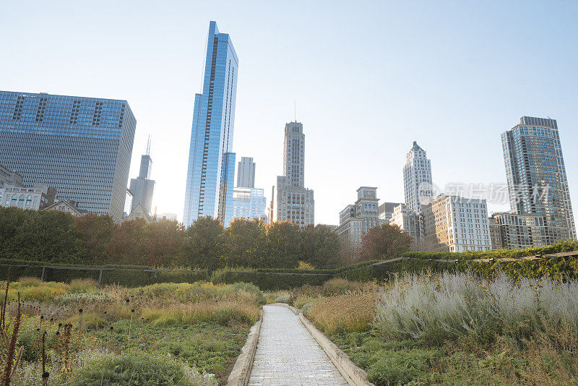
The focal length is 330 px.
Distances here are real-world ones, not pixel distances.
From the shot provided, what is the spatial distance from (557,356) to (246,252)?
27307 mm

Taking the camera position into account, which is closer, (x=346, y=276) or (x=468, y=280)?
(x=468, y=280)

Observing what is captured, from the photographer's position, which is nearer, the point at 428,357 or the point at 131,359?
the point at 131,359

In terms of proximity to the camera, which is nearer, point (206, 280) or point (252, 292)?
point (252, 292)

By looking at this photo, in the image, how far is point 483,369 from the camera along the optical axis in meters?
3.98

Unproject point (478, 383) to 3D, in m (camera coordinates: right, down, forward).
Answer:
(2.06, 2.07, 3.61)

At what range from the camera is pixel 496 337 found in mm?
4867

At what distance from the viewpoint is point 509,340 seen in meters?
4.82

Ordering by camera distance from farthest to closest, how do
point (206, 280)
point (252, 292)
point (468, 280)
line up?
point (206, 280) → point (252, 292) → point (468, 280)

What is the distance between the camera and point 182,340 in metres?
6.80

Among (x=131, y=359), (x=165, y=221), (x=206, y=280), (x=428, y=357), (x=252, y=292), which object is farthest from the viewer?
(x=165, y=221)

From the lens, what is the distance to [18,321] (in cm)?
161

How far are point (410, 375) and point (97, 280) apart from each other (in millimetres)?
24041

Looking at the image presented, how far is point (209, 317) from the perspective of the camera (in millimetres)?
9695

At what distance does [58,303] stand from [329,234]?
2761cm

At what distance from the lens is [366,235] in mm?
42562

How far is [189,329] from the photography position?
27.0 feet

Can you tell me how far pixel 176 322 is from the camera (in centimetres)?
894

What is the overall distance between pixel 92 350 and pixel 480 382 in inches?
214

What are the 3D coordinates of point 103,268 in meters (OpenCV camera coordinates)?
(-12.72, 5.18, 22.75)

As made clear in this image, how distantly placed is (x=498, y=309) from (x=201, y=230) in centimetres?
2598

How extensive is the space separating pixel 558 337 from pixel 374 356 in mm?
2447

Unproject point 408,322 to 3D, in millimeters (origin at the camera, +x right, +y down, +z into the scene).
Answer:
(2227, 2415, 6172)
